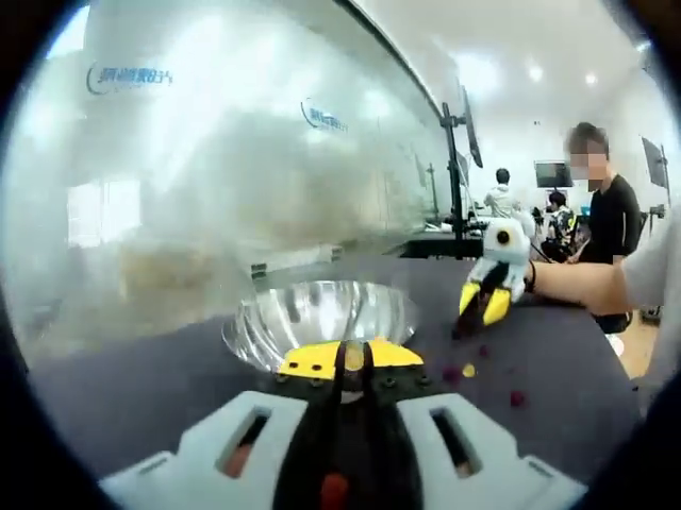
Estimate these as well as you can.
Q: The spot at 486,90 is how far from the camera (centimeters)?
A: 218 centimeters.
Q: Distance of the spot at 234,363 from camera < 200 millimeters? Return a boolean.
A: False
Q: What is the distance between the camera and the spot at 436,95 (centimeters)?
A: 225 centimeters.
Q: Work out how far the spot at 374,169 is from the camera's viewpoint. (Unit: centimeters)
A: 106 centimeters.
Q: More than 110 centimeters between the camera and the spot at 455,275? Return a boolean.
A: False
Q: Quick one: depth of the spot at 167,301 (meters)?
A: 0.34 meters.
